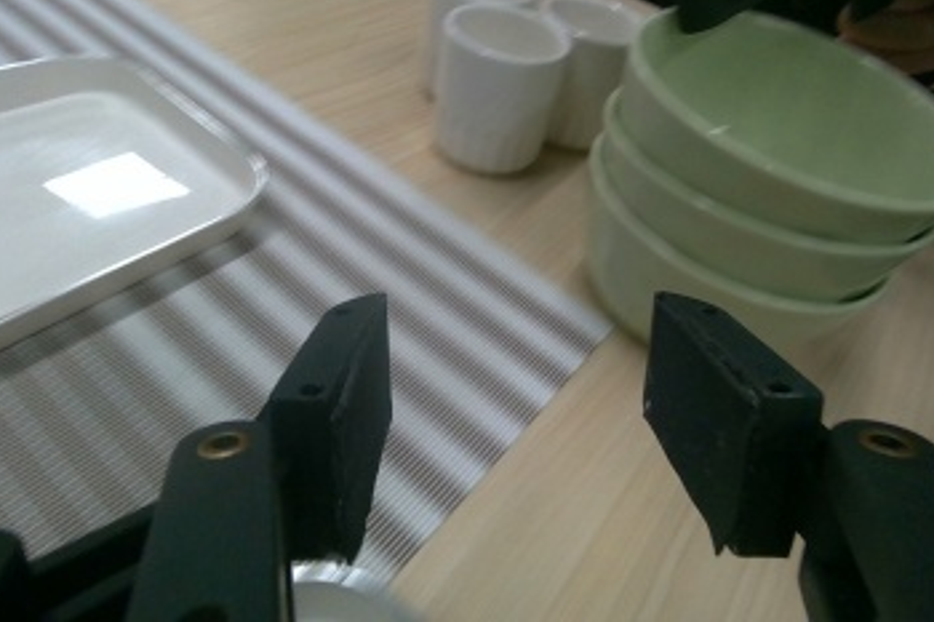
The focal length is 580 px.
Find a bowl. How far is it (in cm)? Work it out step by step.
Pixel: (796, 265)
Opposite edges: (593, 150), (884, 276)
Size in pixels = √((884 - 593)² + (276 - 150)²) = 317 px
Actual size ≈ 11.0 cm
Depth = focal length × actual size / size in pixels = 580 × 11.0 / 317 = 20.1 cm
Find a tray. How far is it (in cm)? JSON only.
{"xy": [76, 177], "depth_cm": 26.0}
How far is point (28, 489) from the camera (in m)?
0.171
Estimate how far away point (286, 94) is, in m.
0.337
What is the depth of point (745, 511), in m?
0.071
